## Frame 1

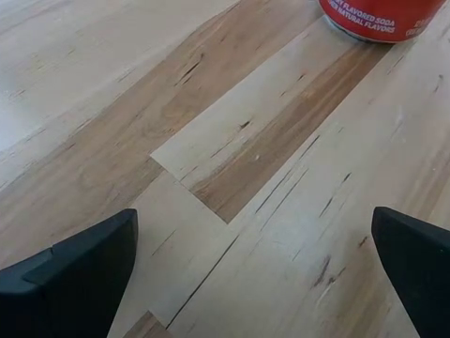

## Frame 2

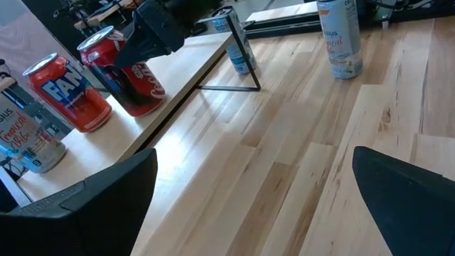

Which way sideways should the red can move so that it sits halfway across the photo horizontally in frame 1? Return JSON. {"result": "left"}
